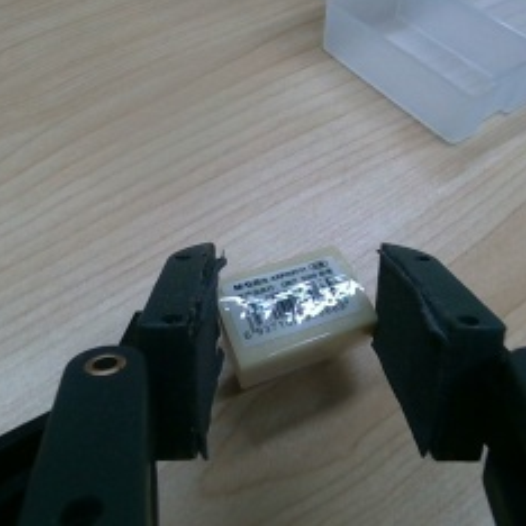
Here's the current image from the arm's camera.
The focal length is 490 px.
For my lab report, what is the width of the eraser at (x=297, y=313), in centimetres? Digits only.
=> 2.8
Range to the eraser at (x=297, y=313), in centimetres? Digits only.
=> 9.2
